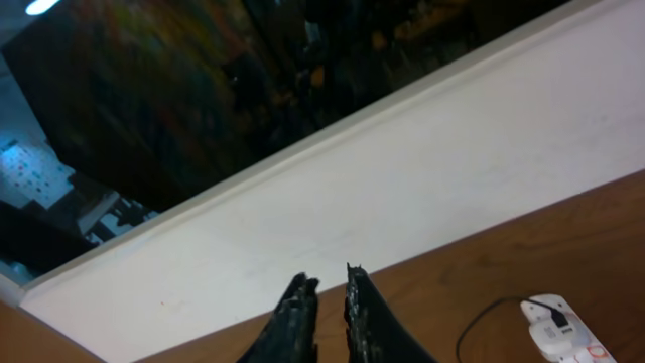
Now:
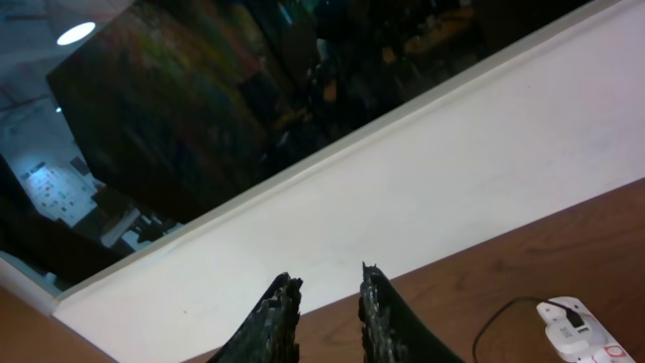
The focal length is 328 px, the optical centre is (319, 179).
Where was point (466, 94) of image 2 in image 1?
[458, 84]
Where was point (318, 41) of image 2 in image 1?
[306, 23]
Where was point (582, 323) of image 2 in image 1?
[566, 323]
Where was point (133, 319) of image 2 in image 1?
[109, 307]
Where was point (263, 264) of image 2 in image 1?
[247, 255]
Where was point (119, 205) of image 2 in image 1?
[96, 188]
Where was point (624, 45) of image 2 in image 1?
[620, 39]
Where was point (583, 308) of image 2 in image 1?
[566, 306]
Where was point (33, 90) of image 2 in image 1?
out of view
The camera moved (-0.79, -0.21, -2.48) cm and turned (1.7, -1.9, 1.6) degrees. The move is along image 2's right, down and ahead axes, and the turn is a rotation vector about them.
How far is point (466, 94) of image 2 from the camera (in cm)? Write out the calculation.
Same point in image 1: (458, 84)
Lens distortion: small
Without the rotation = (458, 84) rotated by (-1.7, 1.9, -1.6) degrees = (467, 89)
Parallax in y = 89 - 94 = -5 px, too small to triangulate
Depth by eye ≈ 61.1 cm
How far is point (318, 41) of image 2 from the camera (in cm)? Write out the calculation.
Same point in image 1: (306, 23)
Lens distortion: small
Without the rotation = (306, 23) rotated by (-1.7, 1.9, -1.6) degrees = (313, 35)
Parallax in y = 35 - 41 = -6 px, too small to triangulate
Depth by eye ≈ 64.8 cm
